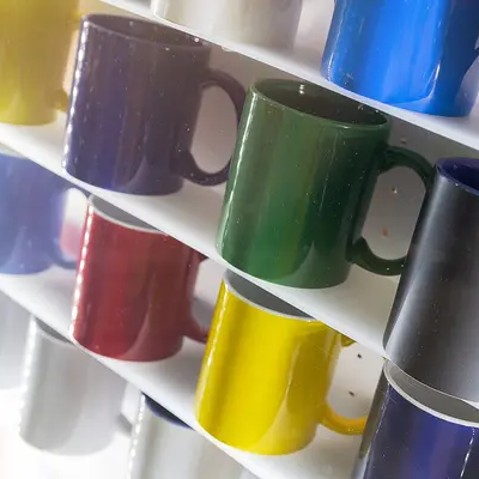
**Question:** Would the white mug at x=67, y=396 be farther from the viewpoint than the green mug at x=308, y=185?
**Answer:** Yes.

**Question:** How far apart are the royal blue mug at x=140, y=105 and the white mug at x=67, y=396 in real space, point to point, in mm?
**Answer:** 220 millimetres.

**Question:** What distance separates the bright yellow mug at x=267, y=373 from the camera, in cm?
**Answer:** 66.4 centimetres.

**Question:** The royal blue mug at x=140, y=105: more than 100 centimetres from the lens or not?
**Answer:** No.

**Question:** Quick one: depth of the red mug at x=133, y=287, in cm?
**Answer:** 71.8 centimetres.

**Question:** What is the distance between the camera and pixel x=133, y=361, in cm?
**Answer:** 74.2 centimetres.

